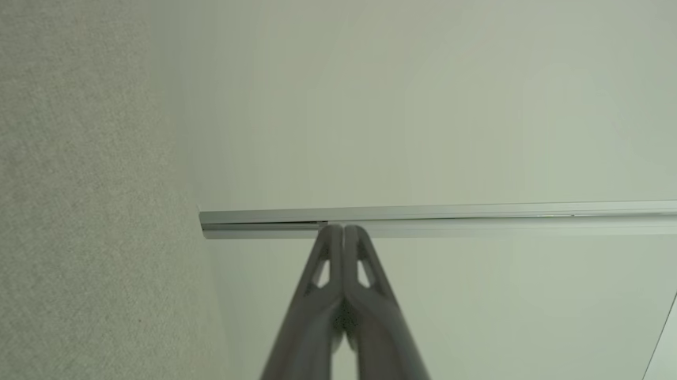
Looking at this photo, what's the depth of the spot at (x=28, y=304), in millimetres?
Roughly 185 mm from the viewpoint.
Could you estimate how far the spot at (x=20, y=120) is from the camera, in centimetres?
Depth: 19.1 cm.
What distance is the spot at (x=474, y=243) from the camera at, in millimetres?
Depth: 687 mm.
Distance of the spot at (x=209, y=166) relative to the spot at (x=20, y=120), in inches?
That's roughly 21.0 in.
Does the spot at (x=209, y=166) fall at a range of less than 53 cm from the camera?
No.
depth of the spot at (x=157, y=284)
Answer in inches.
Depth: 12.1 in.
